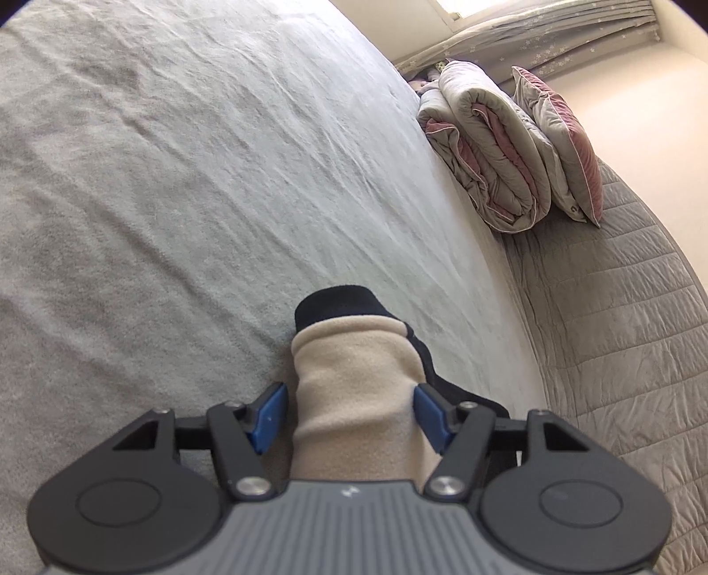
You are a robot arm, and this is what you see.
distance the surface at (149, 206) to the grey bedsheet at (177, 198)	0.7 inches.
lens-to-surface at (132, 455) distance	2.4 inches.
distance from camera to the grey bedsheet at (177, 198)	5.4 inches.
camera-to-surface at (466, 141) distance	30.7 inches.
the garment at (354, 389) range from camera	5.0 inches.
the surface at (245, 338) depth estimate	5.8 inches.
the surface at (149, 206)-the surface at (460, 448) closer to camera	The surface at (460, 448).
